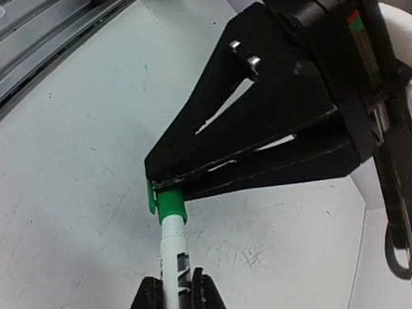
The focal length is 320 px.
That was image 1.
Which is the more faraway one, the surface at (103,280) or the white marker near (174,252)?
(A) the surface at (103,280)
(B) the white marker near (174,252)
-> A
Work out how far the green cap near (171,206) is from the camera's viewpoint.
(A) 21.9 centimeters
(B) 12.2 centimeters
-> B
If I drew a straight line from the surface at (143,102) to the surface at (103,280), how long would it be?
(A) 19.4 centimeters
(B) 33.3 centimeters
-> A
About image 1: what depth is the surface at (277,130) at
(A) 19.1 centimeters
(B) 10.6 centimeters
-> B
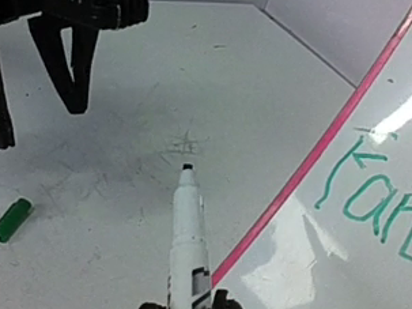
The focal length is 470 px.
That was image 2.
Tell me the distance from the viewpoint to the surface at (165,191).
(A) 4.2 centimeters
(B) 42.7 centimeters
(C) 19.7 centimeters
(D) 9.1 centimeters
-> B
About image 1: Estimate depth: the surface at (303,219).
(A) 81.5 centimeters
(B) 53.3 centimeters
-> B
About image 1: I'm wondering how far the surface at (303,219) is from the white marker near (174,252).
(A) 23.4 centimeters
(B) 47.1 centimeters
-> B
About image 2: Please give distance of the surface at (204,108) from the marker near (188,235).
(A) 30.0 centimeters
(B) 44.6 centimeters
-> B
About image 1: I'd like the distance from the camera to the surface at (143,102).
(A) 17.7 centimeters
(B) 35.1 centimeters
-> B
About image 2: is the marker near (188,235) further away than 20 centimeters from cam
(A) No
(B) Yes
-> A
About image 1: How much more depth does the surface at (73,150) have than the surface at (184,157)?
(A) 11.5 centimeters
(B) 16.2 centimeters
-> B
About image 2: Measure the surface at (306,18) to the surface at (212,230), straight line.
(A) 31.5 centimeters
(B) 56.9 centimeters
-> B
